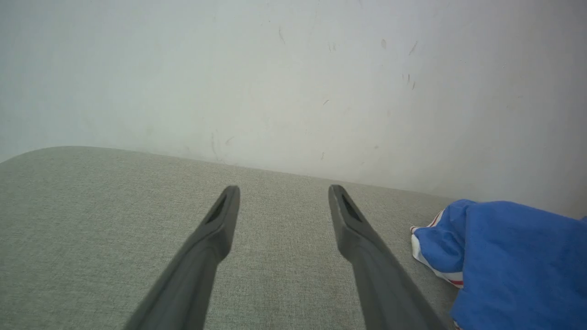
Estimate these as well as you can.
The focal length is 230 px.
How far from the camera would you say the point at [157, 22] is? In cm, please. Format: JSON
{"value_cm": 41.1}
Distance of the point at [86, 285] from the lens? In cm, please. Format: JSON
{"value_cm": 17.2}
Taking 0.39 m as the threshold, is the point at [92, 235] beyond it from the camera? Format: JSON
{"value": false}
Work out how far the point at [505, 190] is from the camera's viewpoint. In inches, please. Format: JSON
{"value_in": 24.8}
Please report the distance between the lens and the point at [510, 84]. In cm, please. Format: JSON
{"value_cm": 48.6}
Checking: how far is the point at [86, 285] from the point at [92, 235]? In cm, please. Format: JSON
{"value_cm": 5.8}
